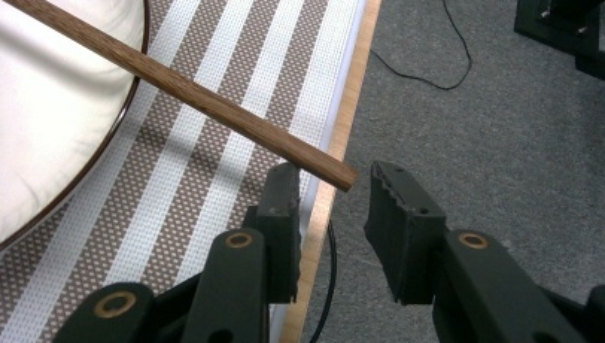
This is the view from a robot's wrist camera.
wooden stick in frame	YES
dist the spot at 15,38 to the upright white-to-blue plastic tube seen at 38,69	upright white-to-blue plastic tube not found
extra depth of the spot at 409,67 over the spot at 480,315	89.4 centimeters
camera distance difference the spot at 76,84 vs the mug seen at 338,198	not visible
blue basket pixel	not found
